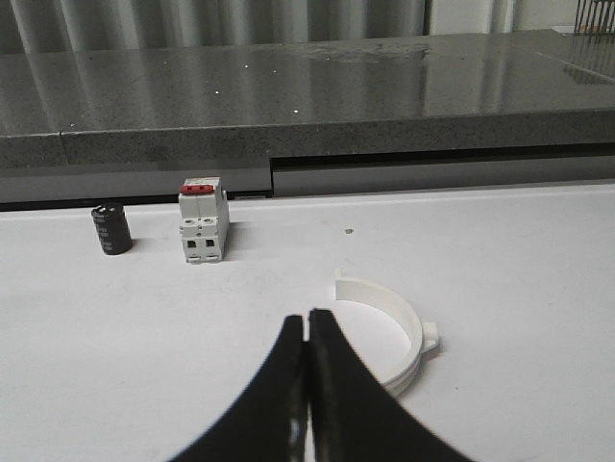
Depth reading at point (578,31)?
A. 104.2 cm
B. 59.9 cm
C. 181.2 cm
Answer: A
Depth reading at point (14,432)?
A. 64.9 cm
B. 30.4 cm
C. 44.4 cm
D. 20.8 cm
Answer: B
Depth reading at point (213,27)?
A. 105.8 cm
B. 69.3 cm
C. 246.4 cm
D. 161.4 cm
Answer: A
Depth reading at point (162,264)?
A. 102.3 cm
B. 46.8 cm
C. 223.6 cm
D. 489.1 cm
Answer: B
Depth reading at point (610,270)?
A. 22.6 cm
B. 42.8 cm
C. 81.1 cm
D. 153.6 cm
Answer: B
